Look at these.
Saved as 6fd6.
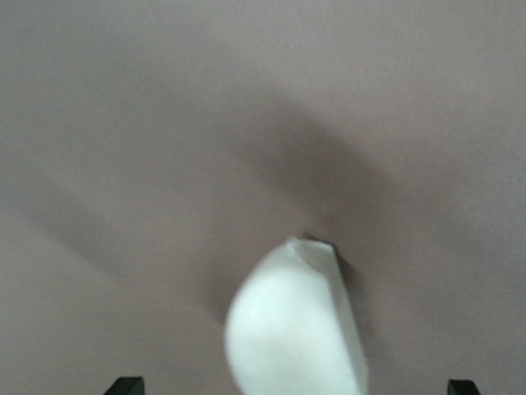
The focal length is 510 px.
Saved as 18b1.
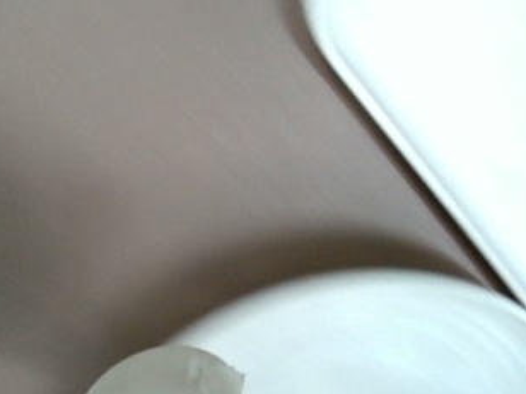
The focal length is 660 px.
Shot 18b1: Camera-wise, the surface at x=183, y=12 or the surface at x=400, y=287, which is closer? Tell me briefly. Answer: Should be the surface at x=183, y=12.
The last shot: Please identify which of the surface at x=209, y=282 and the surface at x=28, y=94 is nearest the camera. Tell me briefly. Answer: The surface at x=28, y=94, I think.
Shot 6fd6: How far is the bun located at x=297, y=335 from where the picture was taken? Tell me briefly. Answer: Depth: 16.4 cm.
